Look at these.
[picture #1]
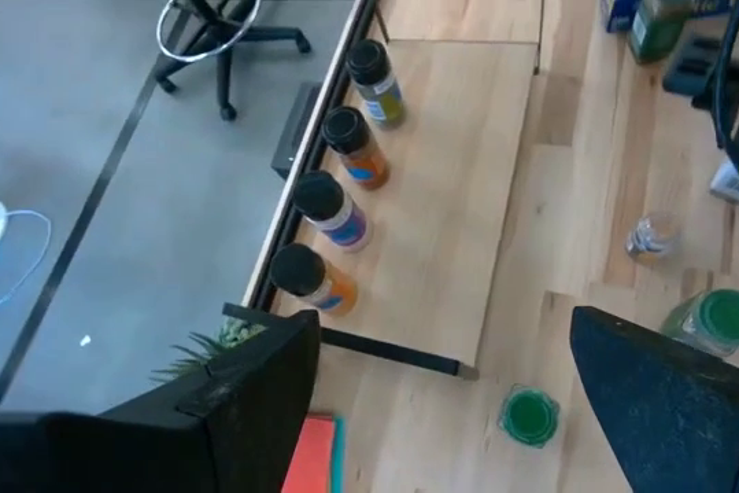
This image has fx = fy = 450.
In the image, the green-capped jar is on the right.
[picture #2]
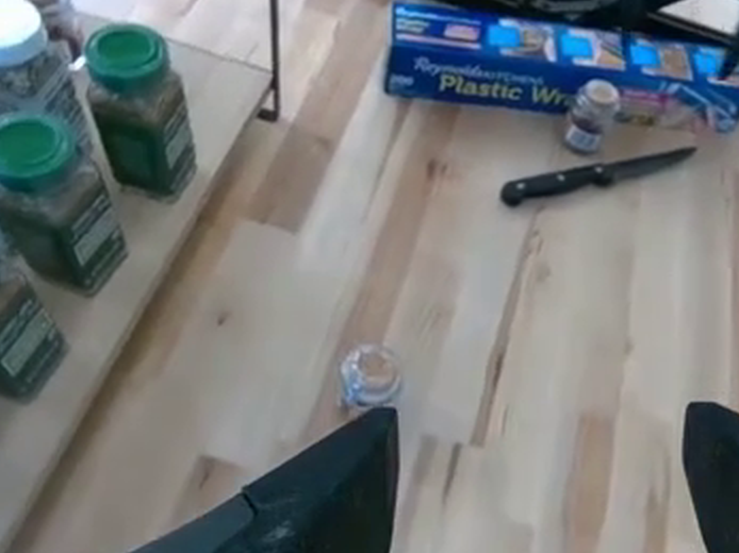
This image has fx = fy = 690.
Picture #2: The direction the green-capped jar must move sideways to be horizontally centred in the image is right.
